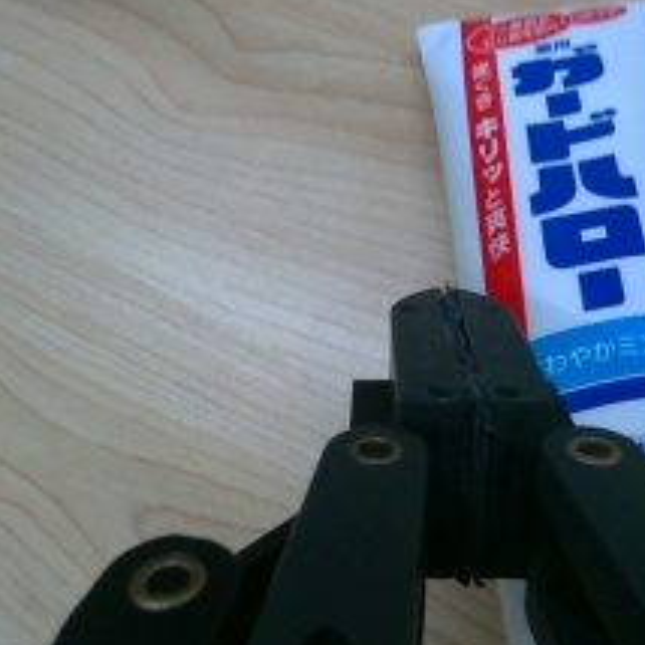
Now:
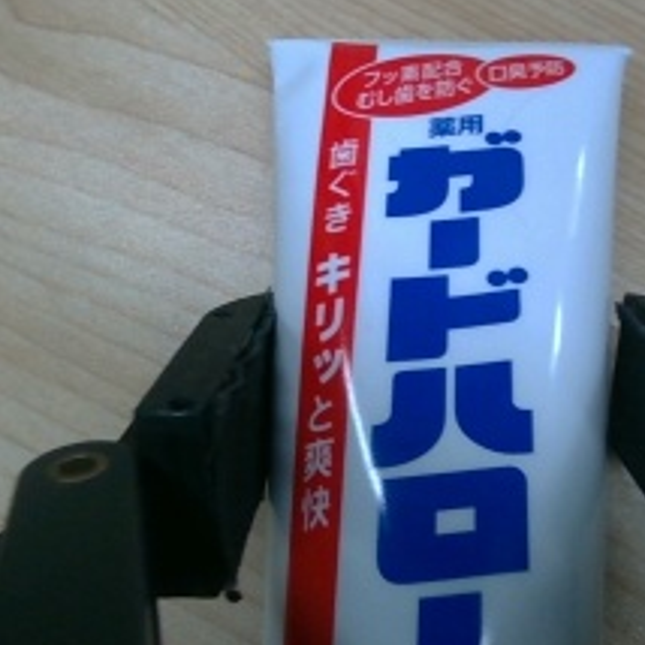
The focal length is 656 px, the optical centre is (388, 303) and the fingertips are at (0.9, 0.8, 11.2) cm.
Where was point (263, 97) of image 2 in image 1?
[412, 72]
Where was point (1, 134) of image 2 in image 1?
[236, 115]
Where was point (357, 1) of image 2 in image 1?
[467, 8]
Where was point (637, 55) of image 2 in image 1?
out of view
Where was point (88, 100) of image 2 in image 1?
[293, 89]
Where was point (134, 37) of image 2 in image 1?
[318, 49]
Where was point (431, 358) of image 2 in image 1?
[560, 159]
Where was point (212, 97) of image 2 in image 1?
[376, 77]
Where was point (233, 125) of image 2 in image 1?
[393, 90]
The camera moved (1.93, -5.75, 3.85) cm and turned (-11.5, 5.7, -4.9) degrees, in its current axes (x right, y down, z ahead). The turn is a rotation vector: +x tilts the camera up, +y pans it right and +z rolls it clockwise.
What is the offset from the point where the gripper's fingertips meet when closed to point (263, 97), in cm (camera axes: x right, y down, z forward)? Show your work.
Same point in image 1: (412, 72)
Lens distortion: small
With the camera's turn undone = (412, 72) rotated by (11.5, -5.7, 4.9) degrees = (373, -89)
Shift in y = -89 - 97 = -186 px
Pixels from centre = -89 - 303 = -392 px
Depth = (focal length · move down - pixels from centre · move ahead) / shift = (656 · (-5.75) - (-392) · 3.85) / (-186) = (-3772 - (-1509.2)) / (-186) = -2262.8 / (-186) = 12.2 cm
Right of the camera = (x - centre x) · depth / focal length = (263 - 388) · 12.2 / 656 = -2.3 cm
Down from the camera = (y - centre y) · depth / focal length = (97 - 303) · 12.2 / 656 = -3.8 cm
Offset = (right, down, depth) - fingertips = (-2.3, -3.8, 12.2) - (0.9, 0.8, 11.2) = (-3.2, -4.6, 1.0) cm
Would closing now pinch that exact spot? no
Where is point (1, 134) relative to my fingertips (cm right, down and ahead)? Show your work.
Same point in image 1: (236, 115)
Lens distortion: small
With the camera's turn undone = (236, 115) rotated by (11.5, -5.7, 4.9) degrees = (173, -64)
Shift in y = -64 - 134 = -198 px
Pixels from centre = -64 - 303 = -367 px
Depth = (focal length · move down - pixels from centre · move ahead) / shift = (656 · (-5.75) - (-367) · 3.85) / (-198) = (-3772 - (-1412.95)) / (-198) = -2359.05 / (-198) = 11.9 cm
Right of the camera = (x - centre x) · depth / focal length = (1 - 388) · 11.9 / 656 = -7.0 cm
Down from the camera = (y - centre y) · depth / focal length = (134 - 303) · 11.9 / 656 = -3.1 cm
Offset = (right, down, depth) - fingertips = (-7.0, -3.1, 11.9) - (0.9, 0.8, 11.2) = (-7.9, -3.9, 0.7) cm
Would closing now pinch that exact spot? no
